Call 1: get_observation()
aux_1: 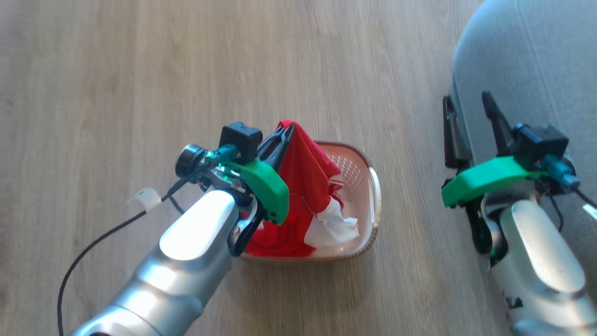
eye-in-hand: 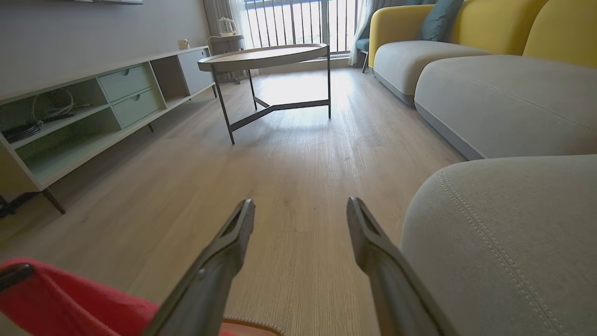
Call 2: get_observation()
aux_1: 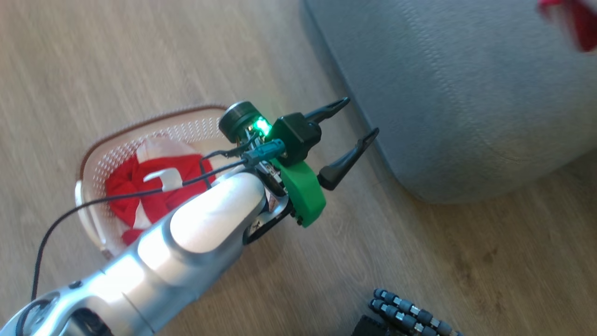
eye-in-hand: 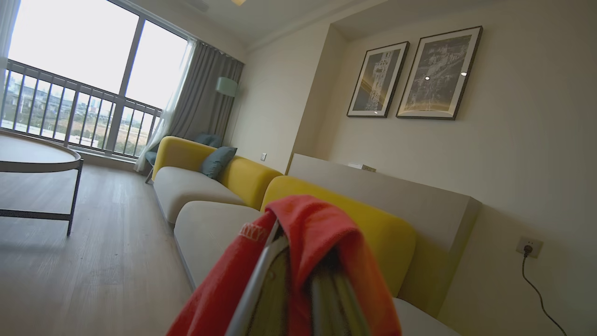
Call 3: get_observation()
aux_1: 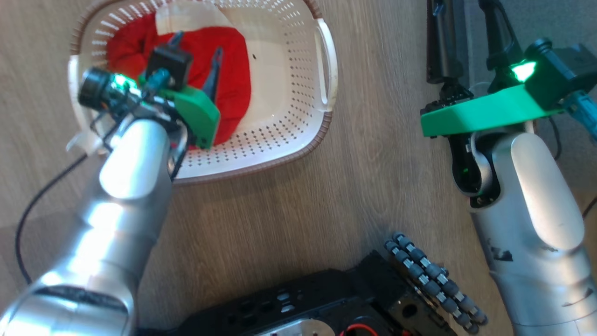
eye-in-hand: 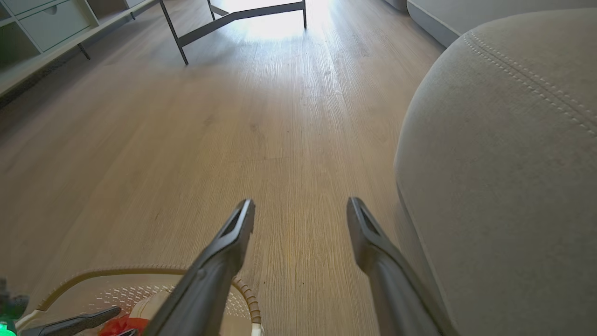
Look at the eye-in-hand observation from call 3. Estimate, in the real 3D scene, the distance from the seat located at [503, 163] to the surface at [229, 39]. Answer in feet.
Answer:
4.8 ft
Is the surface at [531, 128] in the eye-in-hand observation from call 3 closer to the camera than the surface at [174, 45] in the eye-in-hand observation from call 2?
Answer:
Yes
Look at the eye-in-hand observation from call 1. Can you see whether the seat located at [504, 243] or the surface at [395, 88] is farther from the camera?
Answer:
The surface at [395, 88]
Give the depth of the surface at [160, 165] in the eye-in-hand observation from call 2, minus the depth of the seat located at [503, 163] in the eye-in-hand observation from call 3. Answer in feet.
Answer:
7.3 ft
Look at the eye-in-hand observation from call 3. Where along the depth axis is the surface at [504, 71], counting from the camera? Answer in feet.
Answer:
0.6 ft
